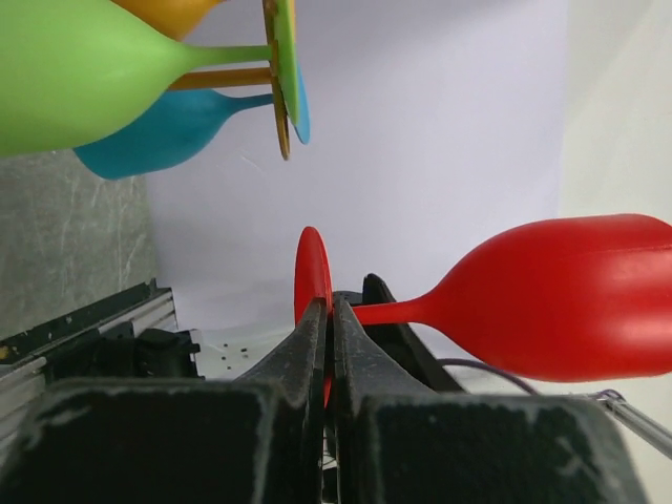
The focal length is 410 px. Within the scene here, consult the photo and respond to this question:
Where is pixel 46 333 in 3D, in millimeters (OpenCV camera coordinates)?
(-357, 97, 503)

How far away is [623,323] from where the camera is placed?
0.530 ft

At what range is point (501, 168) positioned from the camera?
0.856m

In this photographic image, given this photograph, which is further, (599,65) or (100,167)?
(599,65)

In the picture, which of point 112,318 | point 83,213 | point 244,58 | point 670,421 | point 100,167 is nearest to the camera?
point 244,58

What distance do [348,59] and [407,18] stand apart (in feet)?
0.462

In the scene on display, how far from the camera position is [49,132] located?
18.9cm

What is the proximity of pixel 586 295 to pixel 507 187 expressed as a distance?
765mm

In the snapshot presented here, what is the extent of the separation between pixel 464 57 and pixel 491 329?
2.591 ft

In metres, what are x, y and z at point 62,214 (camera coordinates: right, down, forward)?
(-0.361, -0.053, 0.538)

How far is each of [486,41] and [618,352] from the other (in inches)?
32.13

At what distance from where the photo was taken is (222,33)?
798 millimetres

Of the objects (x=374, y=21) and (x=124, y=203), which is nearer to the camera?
(x=124, y=203)

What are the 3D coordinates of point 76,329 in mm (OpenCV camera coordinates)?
(-354, 102, 556)

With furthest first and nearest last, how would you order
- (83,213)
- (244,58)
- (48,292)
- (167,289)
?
(167,289) > (83,213) > (48,292) > (244,58)

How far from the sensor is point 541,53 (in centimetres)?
81.6

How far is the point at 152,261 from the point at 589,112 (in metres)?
0.937

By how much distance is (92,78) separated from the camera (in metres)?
0.181

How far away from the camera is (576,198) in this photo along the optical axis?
875 mm

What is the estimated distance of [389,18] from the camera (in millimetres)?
798

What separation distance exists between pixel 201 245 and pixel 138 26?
691 mm

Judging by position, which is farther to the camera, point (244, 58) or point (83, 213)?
point (83, 213)

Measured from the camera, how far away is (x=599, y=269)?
16.6 cm
